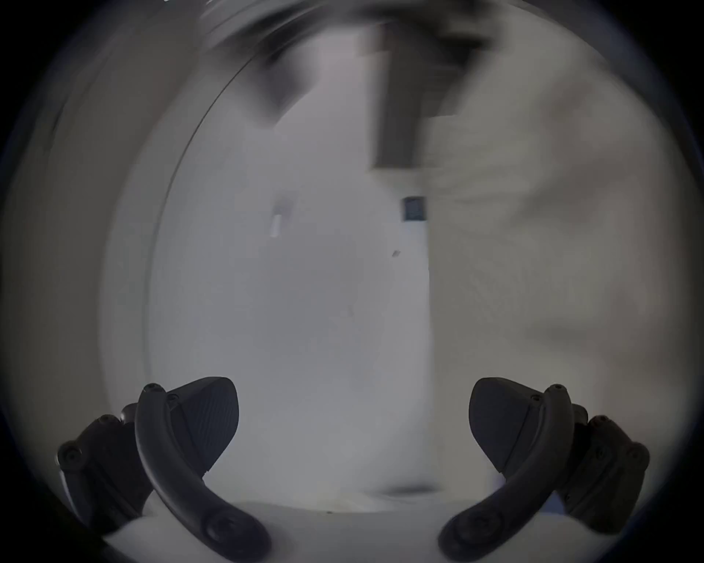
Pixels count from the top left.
Give me the range from the camera to the point at 426,250. I need it in meters. Answer: About 1.22 metres
Which one is closer up, the point at 252,191 or the point at 257,405? Answer: The point at 257,405
By how much does the camera's distance to the point at 338,250 exceed its distance to the point at 455,175 (meters)? Answer: About 0.72 metres
Tell me the distance from the viewpoint to the point at 255,278. I need it in meters. Answer: About 1.37 metres
If I'm looking through this camera, how far away is the point at 334,153 (meters)? Answer: About 1.44 metres
Based on this photo, what's the distance between the point at 455,175 and the point at 252,191 (meters)? Answer: About 1.54 metres
